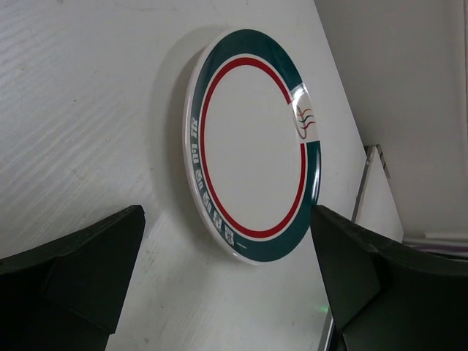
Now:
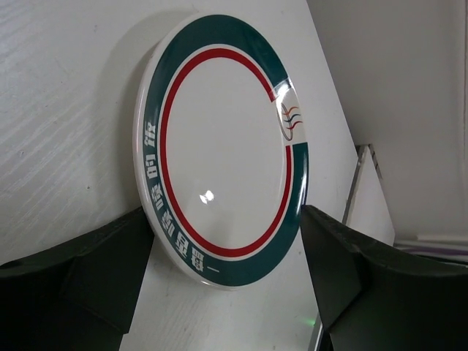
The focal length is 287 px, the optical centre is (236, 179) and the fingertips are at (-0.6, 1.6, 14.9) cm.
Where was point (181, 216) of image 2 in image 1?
[216, 198]
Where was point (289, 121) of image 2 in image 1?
[303, 122]
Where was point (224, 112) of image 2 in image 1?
[249, 112]
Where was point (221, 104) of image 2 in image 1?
[246, 105]
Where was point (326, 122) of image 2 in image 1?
[336, 123]
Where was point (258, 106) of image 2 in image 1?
[277, 108]
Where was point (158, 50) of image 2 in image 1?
[201, 59]
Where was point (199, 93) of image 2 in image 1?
[230, 95]
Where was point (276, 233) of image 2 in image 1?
[292, 220]
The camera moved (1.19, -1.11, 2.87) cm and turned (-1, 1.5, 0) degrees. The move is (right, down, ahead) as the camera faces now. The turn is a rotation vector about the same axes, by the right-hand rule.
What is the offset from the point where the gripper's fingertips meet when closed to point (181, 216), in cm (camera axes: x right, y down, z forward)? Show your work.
In image 1: (216, 198)
Lens distortion: small
Without the rotation = (216, 198) rotated by (1, -1.5, 0) degrees = (208, 193)
Disparity in x = 208 - 181 = 27 px
Pixels from centre = 208 - 236 = -28 px
Depth = (focal length * move right - pixels from centre * move ahead) / disparity = (287 * 1.19 - (-28) * 2.87) / 27 = (341.53 - (-80.36)) / 27 = 421.89 / 27 = 15.6 cm
Right of the camera = (x - centre x) * depth / focal length = (181 - 236) * 15.6 / 287 = -3.0 cm
Down from the camera = (y - centre y) * depth / focal length = (216 - 179) * 15.6 / 287 = 2.0 cm
From the fingertips = (right, down, depth) - fingertips = (-3.0, 2.0, 15.6) - (-0.6, 1.6, 14.9) = (-2.4, 0.4, 0.7) cm
If I closed now, would that point be between the fingertips? maybe
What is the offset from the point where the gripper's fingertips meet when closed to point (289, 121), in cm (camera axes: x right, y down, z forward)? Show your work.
In image 1: (303, 122)
Lens distortion: small
Without the rotation = (303, 122) rotated by (1, -1.5, 0) degrees = (295, 117)
Disparity in x = 295 - 289 = 6 px, too small to triangulate
Depth: about 24.9 cm
Right of the camera = (x - centre x) * depth / focal length = (289 - 236) * 24.9 / 287 = 4.6 cm
Down from the camera = (y - centre y) * depth / focal length = (121 - 179) * 24.9 / 287 = -5.0 cm
From the fingertips = (right, down, depth) - fingertips = (4.6, -5.0, 24.9) - (-0.6, 1.6, 14.9) = (5.2, -6.6, 10.0) cm
If I closed now, would that point be between the fingertips? no
